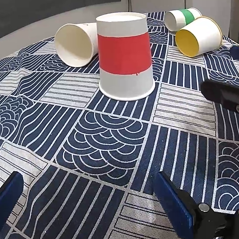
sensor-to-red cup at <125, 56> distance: 158 mm
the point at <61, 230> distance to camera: 96 mm
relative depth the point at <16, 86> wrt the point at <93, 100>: 42 mm
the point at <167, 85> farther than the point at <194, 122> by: 44 mm
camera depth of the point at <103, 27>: 142 mm
